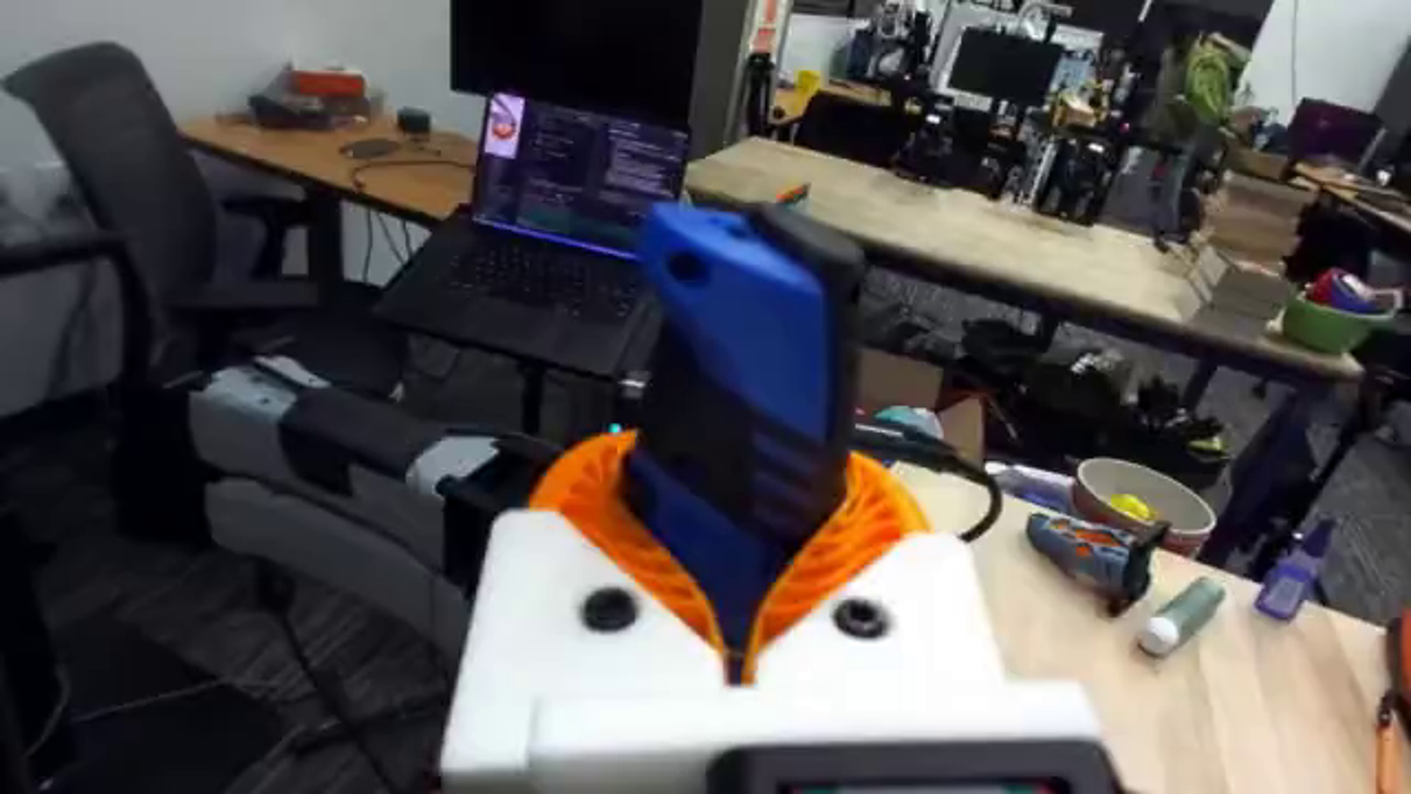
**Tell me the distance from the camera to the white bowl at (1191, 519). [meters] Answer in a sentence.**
The white bowl at (1191, 519) lies at roughly 0.914 meters from the camera.

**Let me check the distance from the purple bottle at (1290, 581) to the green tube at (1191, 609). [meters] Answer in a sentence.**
The distance of the purple bottle at (1290, 581) from the green tube at (1191, 609) is about 0.128 meters.

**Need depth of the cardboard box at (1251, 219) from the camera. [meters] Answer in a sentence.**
In camera coordinates, the cardboard box at (1251, 219) has a depth of 2.205 meters.

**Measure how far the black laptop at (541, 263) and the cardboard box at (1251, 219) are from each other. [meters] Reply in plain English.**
Straight-line distance, the black laptop at (541, 263) to the cardboard box at (1251, 219): 2.035 meters.

